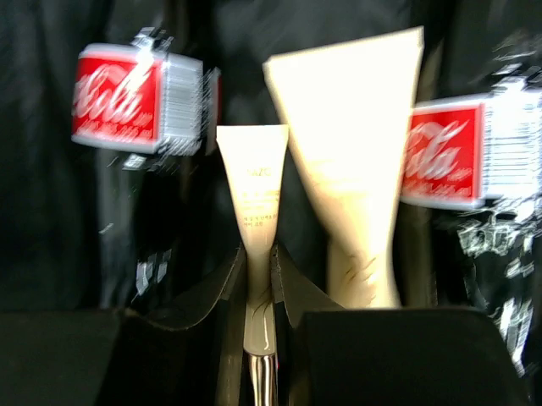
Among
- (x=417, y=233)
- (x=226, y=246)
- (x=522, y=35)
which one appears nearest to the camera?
(x=522, y=35)

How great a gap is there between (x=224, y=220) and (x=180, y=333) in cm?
11.6

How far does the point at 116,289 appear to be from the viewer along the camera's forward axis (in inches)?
5.75

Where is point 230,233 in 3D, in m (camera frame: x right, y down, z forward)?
(-0.020, 0.014, 0.160)

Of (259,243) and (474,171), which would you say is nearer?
(474,171)

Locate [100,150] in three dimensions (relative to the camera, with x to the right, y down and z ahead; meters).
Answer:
(-0.066, -0.021, 0.127)

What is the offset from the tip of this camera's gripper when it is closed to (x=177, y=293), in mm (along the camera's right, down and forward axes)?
(-39, 22, 6)

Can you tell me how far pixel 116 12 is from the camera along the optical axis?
0.397 feet

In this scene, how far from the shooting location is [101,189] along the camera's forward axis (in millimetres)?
133

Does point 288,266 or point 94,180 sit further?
point 94,180

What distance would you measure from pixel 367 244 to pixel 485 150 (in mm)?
48

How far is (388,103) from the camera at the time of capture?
4.44 inches

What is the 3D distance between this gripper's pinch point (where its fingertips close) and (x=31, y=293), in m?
0.106

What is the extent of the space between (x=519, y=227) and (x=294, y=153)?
7.7cm

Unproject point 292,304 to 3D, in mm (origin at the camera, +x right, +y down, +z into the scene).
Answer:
(5, 23, 79)

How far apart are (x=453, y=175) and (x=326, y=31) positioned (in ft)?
0.238

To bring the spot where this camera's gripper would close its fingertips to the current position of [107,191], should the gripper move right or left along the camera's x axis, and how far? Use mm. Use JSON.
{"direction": "left", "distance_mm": 60}

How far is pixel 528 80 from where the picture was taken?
9.5 centimetres

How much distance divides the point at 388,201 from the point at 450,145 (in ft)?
0.088

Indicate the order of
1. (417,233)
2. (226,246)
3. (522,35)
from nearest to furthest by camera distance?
(522,35), (417,233), (226,246)

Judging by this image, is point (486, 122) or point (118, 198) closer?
point (486, 122)

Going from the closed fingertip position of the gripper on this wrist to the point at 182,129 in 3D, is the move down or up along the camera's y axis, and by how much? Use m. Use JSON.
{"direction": "up", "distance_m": 0.048}

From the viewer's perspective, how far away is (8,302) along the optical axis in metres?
0.146

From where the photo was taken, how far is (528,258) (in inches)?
4.14

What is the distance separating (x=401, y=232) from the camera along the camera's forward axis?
0.125 meters

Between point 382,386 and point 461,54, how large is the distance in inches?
4.38

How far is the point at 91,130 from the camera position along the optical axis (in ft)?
0.408
